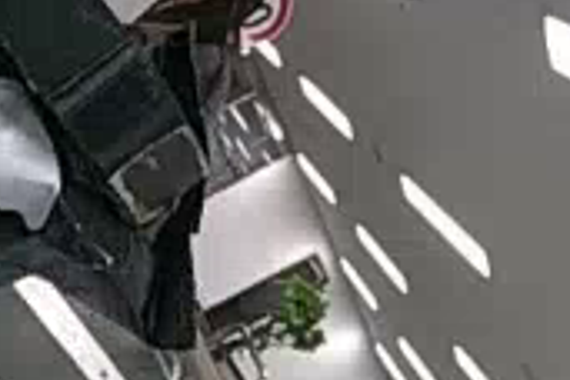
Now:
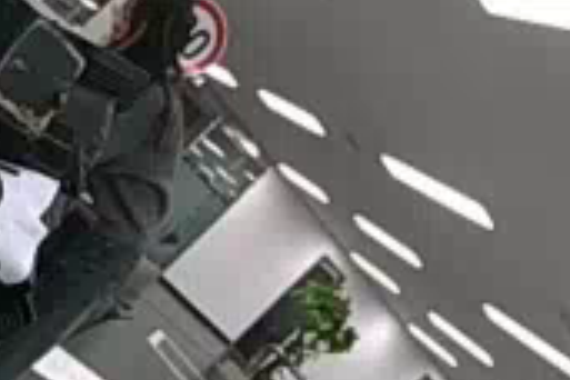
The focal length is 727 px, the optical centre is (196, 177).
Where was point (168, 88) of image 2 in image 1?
[224, 55]
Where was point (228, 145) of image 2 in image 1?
[255, 121]
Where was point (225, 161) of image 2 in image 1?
[246, 135]
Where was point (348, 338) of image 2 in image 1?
[315, 339]
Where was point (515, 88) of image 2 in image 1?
[554, 149]
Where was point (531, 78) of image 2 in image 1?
out of view
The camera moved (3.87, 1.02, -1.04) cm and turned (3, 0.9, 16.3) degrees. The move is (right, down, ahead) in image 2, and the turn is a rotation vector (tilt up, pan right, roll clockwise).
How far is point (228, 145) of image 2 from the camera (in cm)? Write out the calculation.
Match in image 1: (255, 121)
Lens distortion: small
Corrected for the turn = (255, 121) rotated by (-3, -0.9, -16.3) degrees = (231, 146)
Disparity in x = 231 - 228 = 3 px, too small to triangulate
Estimated depth ≈ 764.9 cm
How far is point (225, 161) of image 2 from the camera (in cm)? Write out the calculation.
Match in image 1: (246, 135)
Lens distortion: small
Corrected for the turn = (246, 135) rotated by (-3, -0.9, -16.3) degrees = (226, 162)
Disparity in x = 226 - 225 = 1 px, too small to triangulate
Estimated depth ≈ 759.0 cm
